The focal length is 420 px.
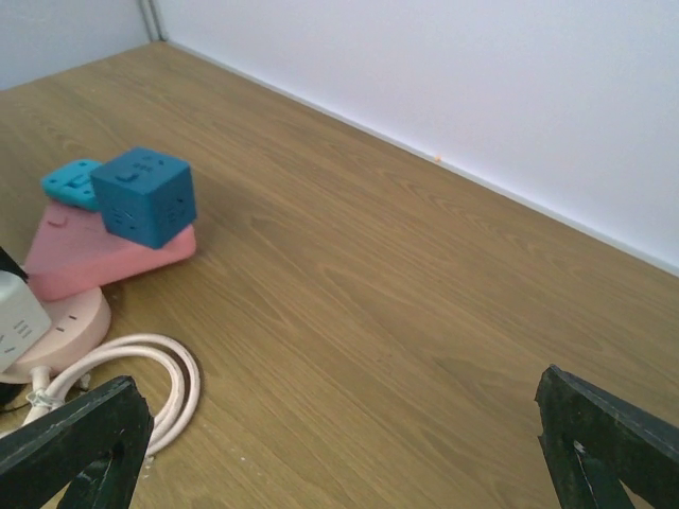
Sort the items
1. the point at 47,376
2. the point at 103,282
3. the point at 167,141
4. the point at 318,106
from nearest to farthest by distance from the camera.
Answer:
the point at 47,376, the point at 103,282, the point at 167,141, the point at 318,106

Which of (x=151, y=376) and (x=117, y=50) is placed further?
(x=117, y=50)

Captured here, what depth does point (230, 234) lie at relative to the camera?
0.44 meters

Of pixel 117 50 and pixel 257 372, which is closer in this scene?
pixel 257 372

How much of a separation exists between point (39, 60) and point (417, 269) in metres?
0.77

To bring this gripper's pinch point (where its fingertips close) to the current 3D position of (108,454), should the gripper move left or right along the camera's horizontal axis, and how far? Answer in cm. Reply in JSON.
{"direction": "left", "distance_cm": 4.7}

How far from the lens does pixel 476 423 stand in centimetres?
31.1

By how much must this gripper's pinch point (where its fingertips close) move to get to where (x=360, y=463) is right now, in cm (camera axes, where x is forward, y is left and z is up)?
(19.5, -1.3, -11.3)

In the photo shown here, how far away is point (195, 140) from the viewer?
56.7cm

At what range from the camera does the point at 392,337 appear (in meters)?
0.36

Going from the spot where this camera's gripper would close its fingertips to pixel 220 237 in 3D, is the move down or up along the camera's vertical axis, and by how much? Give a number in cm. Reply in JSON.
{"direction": "up", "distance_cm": 5.3}

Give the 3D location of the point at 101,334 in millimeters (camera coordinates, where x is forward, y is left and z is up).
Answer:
(348, 203, -66)

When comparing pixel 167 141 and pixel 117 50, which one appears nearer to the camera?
pixel 167 141

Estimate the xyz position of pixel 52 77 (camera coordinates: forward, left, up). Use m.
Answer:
(0.691, 0.486, 0.300)

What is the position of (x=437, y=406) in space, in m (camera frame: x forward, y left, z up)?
(0.320, -0.075, -0.116)

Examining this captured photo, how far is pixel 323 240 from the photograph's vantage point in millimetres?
439

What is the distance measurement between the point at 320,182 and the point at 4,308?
33.0cm

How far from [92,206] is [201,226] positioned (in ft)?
0.36

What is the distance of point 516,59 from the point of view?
0.42m

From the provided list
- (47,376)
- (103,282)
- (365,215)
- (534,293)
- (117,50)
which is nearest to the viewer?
(47,376)

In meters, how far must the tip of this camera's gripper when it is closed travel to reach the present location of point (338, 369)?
0.25

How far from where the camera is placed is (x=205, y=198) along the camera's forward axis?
48.3cm

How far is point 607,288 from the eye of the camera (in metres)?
0.40

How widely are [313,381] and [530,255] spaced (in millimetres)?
261

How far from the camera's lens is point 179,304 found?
0.38m

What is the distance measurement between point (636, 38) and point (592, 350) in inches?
10.58

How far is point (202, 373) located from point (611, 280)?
39.5 centimetres
